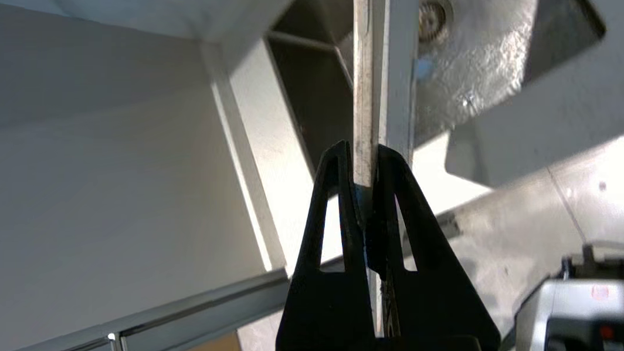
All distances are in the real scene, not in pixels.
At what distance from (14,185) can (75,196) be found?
0.091 m

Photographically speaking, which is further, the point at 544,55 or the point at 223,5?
the point at 223,5

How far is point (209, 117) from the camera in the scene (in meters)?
0.978

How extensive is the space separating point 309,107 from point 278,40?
172 mm

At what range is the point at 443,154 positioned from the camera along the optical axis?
0.563m

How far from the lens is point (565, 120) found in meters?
0.444

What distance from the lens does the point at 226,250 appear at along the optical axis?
87.9 centimetres

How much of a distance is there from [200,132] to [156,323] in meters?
0.452

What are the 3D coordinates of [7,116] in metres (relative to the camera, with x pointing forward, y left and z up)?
(0.691, 0.546, 0.106)

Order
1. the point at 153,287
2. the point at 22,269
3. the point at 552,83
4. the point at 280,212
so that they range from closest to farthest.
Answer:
1. the point at 552,83
2. the point at 22,269
3. the point at 153,287
4. the point at 280,212

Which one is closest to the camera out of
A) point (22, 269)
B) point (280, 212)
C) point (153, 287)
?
point (22, 269)

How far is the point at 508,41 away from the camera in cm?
68.8

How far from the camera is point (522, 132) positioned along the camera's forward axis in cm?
47.8

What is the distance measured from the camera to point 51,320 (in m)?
0.622

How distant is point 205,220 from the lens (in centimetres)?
87.4

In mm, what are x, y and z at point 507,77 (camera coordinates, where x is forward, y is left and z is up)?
(707, -377, 188)

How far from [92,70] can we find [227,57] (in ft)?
1.078

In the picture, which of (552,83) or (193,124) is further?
(193,124)

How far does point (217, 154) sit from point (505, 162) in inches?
26.66

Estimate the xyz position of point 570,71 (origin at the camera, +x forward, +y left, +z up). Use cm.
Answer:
(43.7, -31.1, 12.5)

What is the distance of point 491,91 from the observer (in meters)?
0.738

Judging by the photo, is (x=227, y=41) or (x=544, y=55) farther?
(x=227, y=41)

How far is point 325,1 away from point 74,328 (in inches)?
30.64
